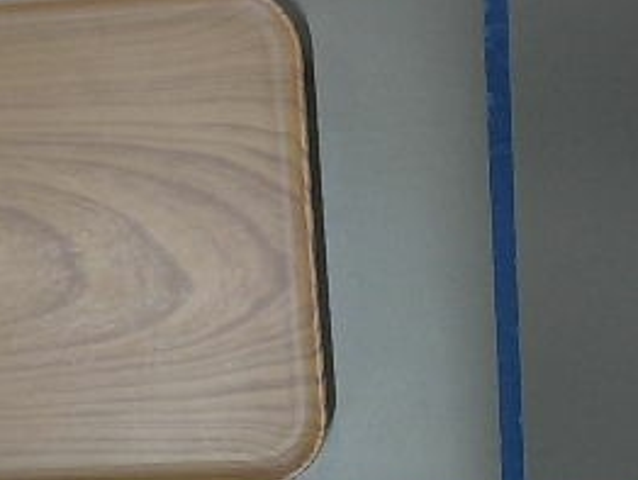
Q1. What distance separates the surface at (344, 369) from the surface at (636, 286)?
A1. approximately 5.2 in

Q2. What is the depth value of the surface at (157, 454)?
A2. approximately 20.4 in

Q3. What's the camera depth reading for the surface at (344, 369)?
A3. approximately 20.0 in

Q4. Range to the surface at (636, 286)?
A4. approximately 19.5 in

